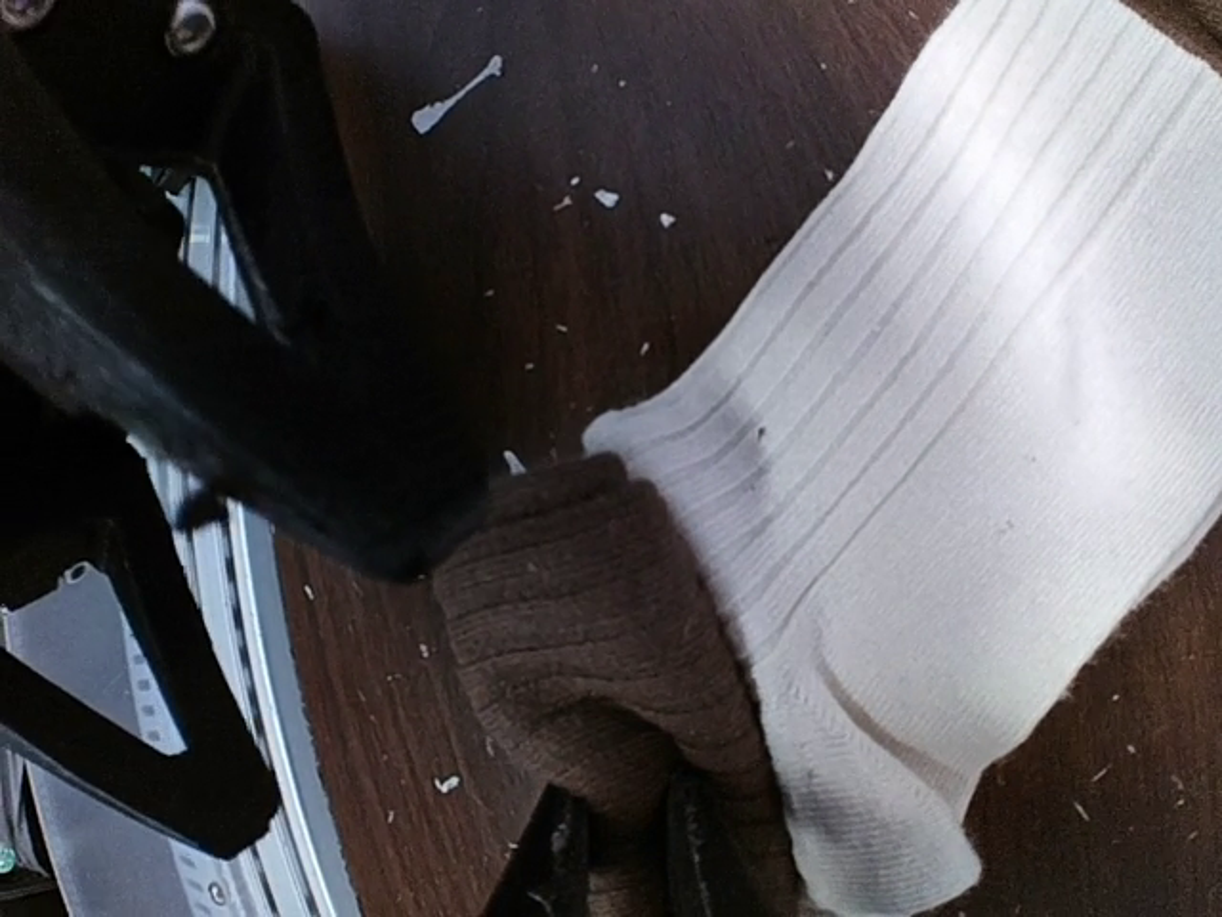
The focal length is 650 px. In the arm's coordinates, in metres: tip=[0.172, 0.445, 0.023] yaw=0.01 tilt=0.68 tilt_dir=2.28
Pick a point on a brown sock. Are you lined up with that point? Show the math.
Brown sock: at (575, 652)
Where the gripper would land, going straight down: (629, 802)
Error right in the picture ≈ -0.002 m
Error up in the picture ≈ 0.027 m
Picture right, in the arm's axes = (cos(yaw), sin(yaw)) = (cos(0.01), sin(0.01)) = (1.000, 0.010)
Picture up, in the arm's axes = (-sin(yaw), cos(yaw)) = (-0.010, 1.000)
Move = error right * picture right + error up * picture up = -0.002 * (1.000, 0.010) + 0.027 * (-0.010, 1.000) = (-0.002, 0.027) m
New position = tip + move = (0.172, 0.445) + (-0.002, 0.027) = (0.170, 0.472) m
Length of the move = sqrt((-0.002)^2 + 0.027^2) = 0.027 m
Lined up (within 0.02 m)? 0.027 >= 0.02, so no
